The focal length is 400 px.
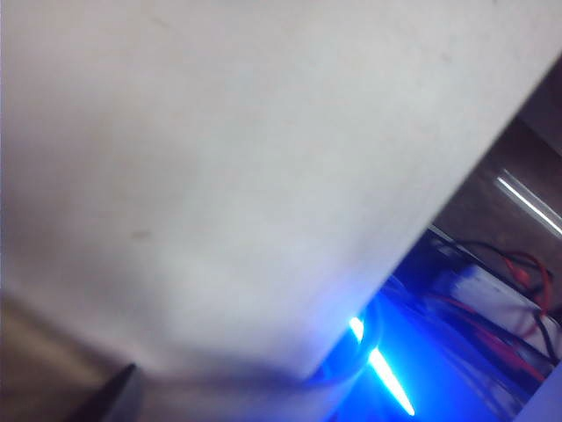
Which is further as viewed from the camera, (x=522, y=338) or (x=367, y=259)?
(x=522, y=338)

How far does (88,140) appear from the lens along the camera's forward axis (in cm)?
9.8

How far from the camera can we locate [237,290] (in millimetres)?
115

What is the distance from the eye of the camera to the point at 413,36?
101mm

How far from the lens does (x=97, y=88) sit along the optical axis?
95mm

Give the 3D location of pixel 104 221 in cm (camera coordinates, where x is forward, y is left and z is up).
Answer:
(10.5, 4.8, -0.2)

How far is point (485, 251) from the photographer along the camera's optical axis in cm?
79.6

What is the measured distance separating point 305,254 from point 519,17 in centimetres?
8.4

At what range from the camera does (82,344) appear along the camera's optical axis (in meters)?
0.112

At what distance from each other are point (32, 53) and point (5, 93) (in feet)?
0.038

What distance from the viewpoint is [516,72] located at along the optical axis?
0.107 m

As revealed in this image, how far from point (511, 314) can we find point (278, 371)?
0.657 meters

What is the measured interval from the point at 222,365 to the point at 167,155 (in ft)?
0.211

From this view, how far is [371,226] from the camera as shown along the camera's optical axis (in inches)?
4.52

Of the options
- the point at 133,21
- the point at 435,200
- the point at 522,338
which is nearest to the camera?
the point at 133,21

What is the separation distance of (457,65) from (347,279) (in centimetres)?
6.5

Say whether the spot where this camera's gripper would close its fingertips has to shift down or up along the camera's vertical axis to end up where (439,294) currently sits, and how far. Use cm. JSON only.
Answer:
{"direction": "down", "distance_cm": 11.4}

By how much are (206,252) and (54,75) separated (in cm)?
5.6

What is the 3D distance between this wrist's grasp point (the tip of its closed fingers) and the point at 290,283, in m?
0.029

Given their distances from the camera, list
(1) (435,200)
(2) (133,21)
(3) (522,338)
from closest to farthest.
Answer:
(2) (133,21)
(1) (435,200)
(3) (522,338)

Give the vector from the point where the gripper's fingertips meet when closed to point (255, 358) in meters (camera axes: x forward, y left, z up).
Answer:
(0.026, 0.001, -0.006)

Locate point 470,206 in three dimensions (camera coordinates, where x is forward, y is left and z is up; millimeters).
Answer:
(918, -417, 14)

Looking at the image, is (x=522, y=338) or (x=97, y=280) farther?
(x=522, y=338)

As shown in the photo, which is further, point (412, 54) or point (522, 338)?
point (522, 338)

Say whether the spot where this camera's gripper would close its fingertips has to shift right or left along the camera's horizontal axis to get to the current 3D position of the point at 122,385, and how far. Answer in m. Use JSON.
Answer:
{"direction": "left", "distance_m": 0.026}

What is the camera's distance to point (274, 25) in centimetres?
9.6

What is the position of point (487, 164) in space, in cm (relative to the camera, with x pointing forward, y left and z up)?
(90.7, -45.1, 10.7)
